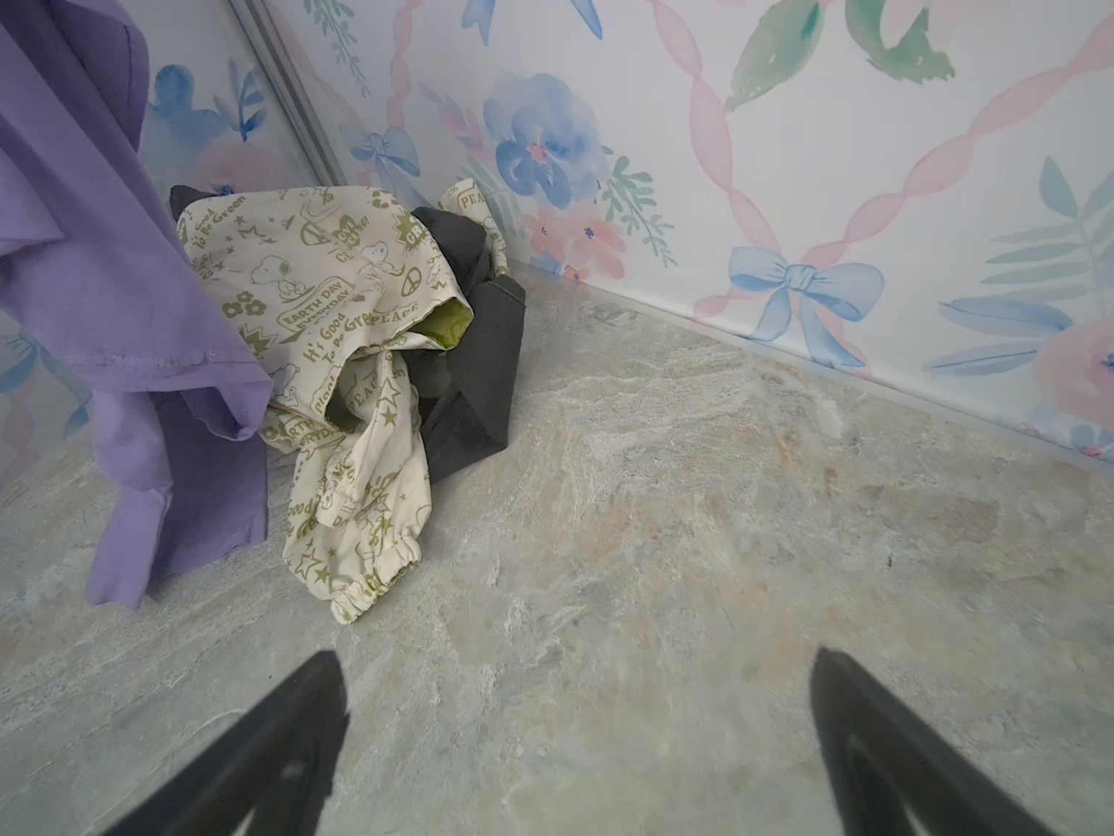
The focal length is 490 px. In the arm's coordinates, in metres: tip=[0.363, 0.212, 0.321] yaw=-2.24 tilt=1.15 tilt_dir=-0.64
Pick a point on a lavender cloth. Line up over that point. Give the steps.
Lavender cloth: at (44, 228)
Going straight down, the gripper lands at: (605, 783)
Offset right in the image ~ -0.283 m
Offset up in the image ~ 0.211 m
Image right, in the arm's axes = (cos(yaw), sin(yaw)) = (cos(-2.24), sin(-2.24)) = (-0.620, -0.784)
Image up, in the arm's axes = (-sin(yaw), cos(yaw)) = (0.784, -0.620)
Move = offset right * image right + offset up * image up = -0.283 * (-0.620, -0.784) + 0.211 * (0.784, -0.620) = (0.341, 0.091) m
Target = tip + move = (0.363, 0.212) + (0.341, 0.091) = (0.704, 0.303) m
Length of the move = sqrt(0.341**2 + 0.091**2) = 0.353 m
Lined up already (within 0.02 m)? 0.353 >= 0.02, so no
